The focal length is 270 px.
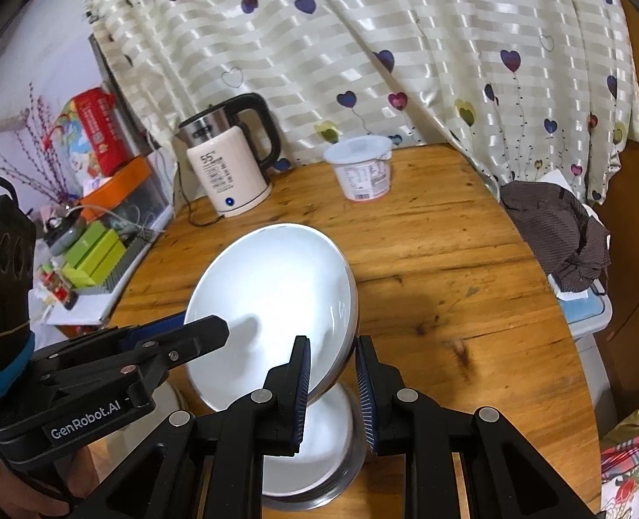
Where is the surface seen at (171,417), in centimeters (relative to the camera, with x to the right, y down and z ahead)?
(-4.5, 4.7, 6.2)

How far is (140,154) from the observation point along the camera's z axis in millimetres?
703

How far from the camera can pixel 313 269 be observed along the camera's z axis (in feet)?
0.538

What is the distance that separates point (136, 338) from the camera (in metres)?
0.133

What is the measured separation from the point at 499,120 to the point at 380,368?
677 millimetres

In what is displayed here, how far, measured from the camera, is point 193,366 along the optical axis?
0.139 meters

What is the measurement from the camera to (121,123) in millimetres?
624

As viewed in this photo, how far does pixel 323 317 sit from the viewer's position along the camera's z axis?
163mm

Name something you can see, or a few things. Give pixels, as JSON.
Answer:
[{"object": "clutter", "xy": [93, 257]}]

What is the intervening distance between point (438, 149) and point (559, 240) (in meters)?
0.370

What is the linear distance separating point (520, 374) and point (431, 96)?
0.523 meters

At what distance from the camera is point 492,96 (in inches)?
17.23

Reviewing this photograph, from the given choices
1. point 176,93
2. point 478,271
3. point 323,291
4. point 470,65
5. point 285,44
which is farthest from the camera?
point 176,93

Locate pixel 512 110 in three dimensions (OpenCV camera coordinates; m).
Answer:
(0.516, -0.416, 0.509)

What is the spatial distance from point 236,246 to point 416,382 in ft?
0.633

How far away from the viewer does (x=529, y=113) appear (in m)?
0.495

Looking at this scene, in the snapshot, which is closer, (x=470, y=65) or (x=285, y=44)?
(x=470, y=65)

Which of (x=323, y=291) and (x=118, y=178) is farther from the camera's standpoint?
(x=118, y=178)
